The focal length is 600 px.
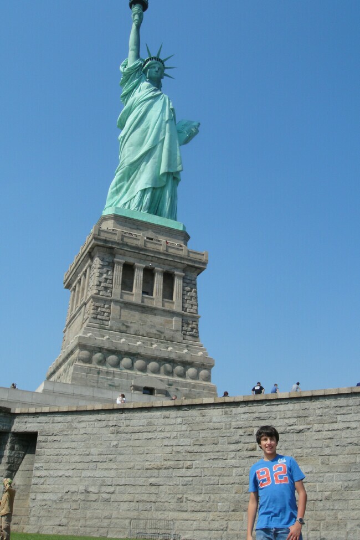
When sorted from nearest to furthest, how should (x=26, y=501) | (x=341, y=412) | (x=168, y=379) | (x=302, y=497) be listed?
1. (x=302, y=497)
2. (x=341, y=412)
3. (x=26, y=501)
4. (x=168, y=379)

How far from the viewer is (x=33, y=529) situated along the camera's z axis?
51.8 ft

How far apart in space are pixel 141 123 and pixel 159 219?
7.18 metres

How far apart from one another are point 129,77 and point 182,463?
102 ft

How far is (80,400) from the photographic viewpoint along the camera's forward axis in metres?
23.7

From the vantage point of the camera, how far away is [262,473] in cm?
622

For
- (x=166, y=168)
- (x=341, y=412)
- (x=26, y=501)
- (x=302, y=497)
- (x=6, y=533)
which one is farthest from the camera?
(x=166, y=168)

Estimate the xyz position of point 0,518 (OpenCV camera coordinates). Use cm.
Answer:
(-373, 516, 1243)

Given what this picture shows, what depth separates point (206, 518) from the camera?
14484 millimetres

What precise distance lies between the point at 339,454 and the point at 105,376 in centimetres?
1561

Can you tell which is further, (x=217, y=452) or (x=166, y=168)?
(x=166, y=168)

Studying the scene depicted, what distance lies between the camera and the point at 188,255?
110 ft

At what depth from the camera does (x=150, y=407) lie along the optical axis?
16.5 metres

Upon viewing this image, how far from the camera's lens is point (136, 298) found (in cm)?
3128

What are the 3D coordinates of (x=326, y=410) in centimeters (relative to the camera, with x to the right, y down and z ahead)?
(358, 343, 1460)

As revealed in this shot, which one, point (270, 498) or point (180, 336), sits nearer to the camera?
point (270, 498)

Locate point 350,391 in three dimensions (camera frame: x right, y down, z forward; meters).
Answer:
(4.13, 2.93, 14.43)

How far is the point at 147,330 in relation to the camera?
3075cm

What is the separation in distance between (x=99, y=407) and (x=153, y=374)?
484 inches

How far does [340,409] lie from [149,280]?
1920 cm

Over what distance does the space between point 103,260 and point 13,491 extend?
64.6ft

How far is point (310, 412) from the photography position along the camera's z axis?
14695mm

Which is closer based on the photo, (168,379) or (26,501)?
(26,501)
